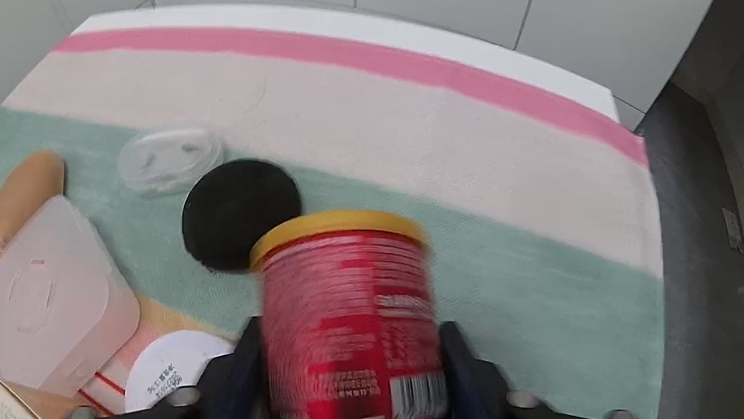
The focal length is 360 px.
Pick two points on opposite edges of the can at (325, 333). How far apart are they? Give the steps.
True size ≈ 4.7 cm
Edges: (262, 342), (434, 319)
Size in the image = √((434 - 262)² + (342 - 319)²) = 174 px
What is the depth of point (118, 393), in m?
0.12
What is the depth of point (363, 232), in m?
0.10
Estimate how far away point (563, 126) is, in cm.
18.8
